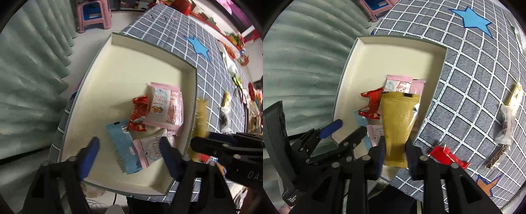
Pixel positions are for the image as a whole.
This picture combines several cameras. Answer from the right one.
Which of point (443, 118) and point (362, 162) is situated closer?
point (362, 162)

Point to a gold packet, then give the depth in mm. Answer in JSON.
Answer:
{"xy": [399, 124], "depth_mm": 99}

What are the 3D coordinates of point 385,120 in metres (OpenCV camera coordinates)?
(-0.010, 0.009, 0.101)

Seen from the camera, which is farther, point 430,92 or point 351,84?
point 351,84

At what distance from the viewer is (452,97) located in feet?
0.458

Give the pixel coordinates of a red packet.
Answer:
[371,102]

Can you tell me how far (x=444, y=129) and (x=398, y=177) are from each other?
0.472 ft

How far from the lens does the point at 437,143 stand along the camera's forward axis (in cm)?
15.5

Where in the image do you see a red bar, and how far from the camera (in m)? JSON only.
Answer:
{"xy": [448, 158], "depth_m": 0.144}

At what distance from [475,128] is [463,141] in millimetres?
31

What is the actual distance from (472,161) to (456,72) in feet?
0.534

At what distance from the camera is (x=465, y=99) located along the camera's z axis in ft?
0.430

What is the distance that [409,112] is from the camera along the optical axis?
0.319 feet

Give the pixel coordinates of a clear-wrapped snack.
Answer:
(506, 124)

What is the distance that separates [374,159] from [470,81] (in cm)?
17.1

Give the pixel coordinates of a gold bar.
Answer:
[514,95]

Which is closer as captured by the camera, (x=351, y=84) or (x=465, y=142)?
(x=465, y=142)

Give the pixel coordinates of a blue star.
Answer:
(473, 19)

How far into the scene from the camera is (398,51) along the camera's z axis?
6.40 inches

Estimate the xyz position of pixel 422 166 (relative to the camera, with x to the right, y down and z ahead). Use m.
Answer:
(0.021, 0.041, 0.067)

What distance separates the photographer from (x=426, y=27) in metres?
0.139

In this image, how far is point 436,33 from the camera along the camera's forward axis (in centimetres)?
13.4

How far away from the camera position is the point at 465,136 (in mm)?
134
